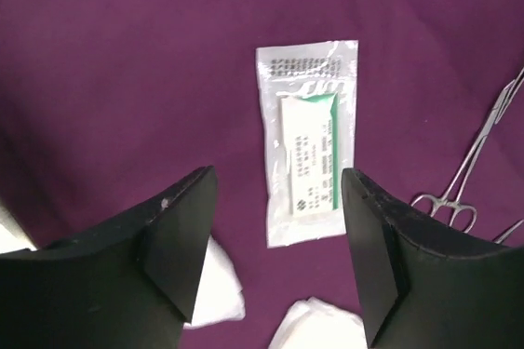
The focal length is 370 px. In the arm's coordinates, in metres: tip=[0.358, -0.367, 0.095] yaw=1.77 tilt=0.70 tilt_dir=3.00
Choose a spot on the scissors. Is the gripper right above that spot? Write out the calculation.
Scissors: at (439, 202)
Going straight down, the gripper lands at: (249, 134)
Error right in the image ≈ 0.139 m
Error up in the image ≈ -0.063 m
Image right, in the arm's axes = (cos(yaw), sin(yaw)) = (cos(1.77), sin(1.77)) = (-0.198, 0.980)
Image up, in the arm's axes = (-sin(yaw), cos(yaw)) = (-0.980, -0.198)
Move = error right × image right + error up × image up = 0.139 × (-0.198, 0.980) + (-0.063) × (-0.980, -0.198) = (0.034, 0.149) m
New position = tip + move = (0.358, -0.367) + (0.034, 0.149) = (0.392, -0.218) m
Length of the move = √(0.034² + 0.149²) = 0.153 m
Lined up (within 0.02 m)? 0.153 ≥ 0.02, so no
